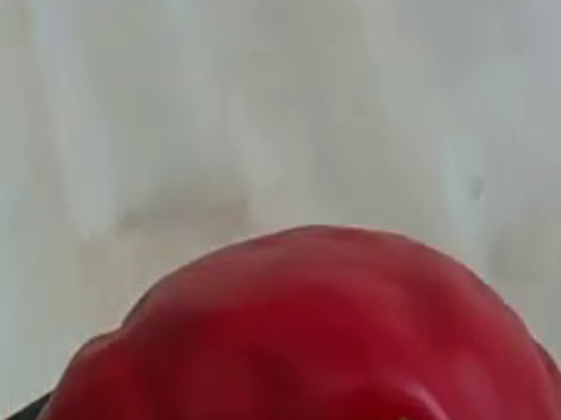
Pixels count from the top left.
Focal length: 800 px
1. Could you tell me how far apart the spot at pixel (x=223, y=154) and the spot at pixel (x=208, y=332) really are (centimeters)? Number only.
13.2
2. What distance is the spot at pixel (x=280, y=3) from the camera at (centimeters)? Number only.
20.5
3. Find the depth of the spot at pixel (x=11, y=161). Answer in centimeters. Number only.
20.4
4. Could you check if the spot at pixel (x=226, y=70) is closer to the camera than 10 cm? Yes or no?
no
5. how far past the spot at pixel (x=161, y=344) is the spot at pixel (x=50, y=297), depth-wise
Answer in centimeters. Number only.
12.5
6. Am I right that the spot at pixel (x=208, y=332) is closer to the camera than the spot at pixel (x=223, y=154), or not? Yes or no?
yes
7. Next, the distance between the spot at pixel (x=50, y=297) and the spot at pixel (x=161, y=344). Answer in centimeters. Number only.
13.4
